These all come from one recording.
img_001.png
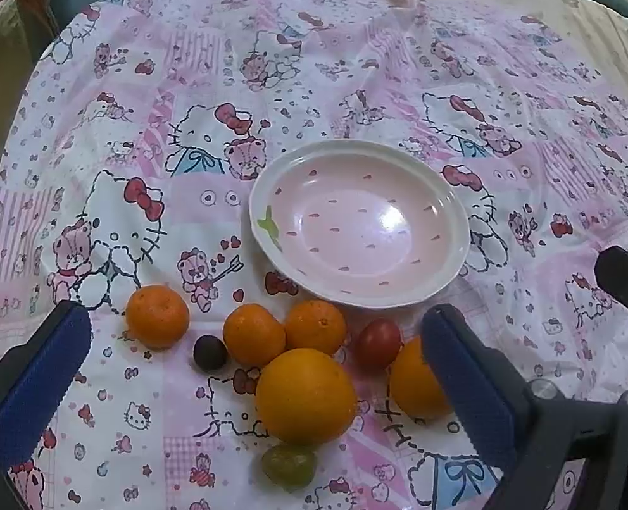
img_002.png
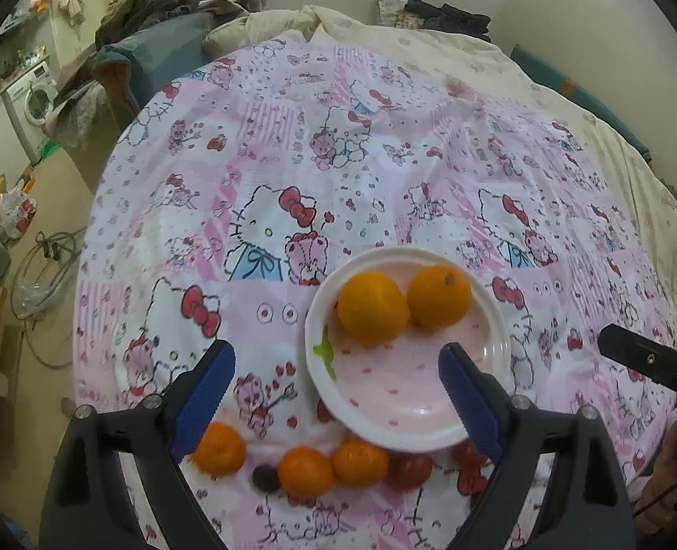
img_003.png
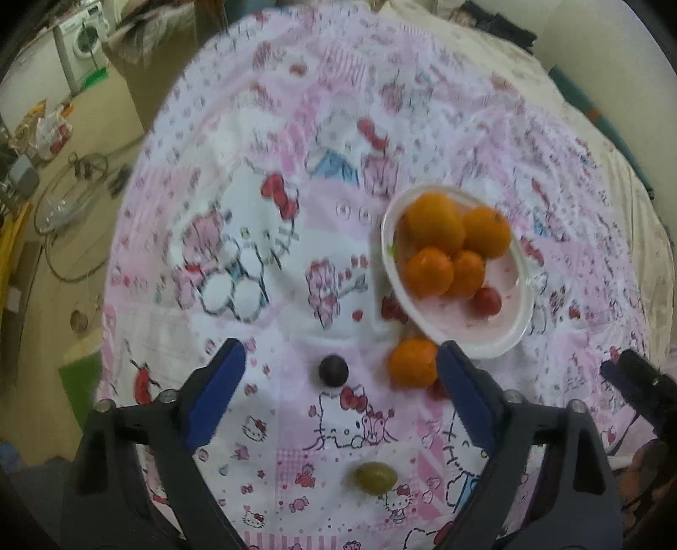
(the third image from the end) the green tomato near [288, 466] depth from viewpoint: 203 mm.
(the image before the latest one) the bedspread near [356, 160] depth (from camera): 354 mm.
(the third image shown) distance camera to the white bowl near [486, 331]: 233 mm.
